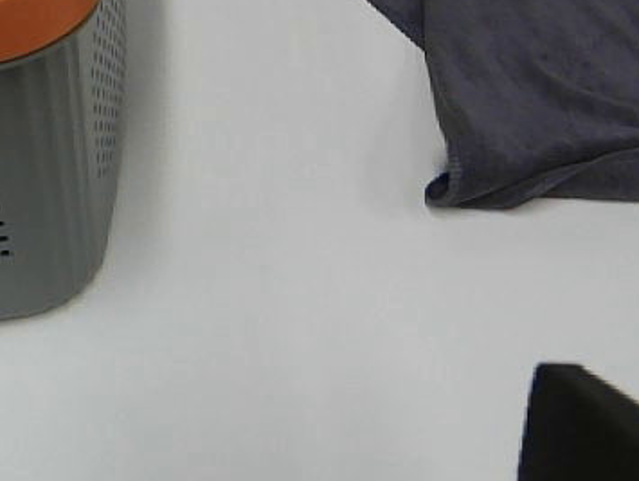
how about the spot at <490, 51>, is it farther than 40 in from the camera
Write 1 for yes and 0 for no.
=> 0
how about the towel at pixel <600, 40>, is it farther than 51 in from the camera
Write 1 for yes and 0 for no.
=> 0
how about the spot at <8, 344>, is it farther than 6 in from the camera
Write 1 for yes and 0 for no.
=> 1
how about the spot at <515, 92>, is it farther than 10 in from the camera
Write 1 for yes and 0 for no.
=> 1
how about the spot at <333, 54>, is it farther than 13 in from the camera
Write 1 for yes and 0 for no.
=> 1
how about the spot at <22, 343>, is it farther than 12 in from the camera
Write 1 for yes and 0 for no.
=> 1
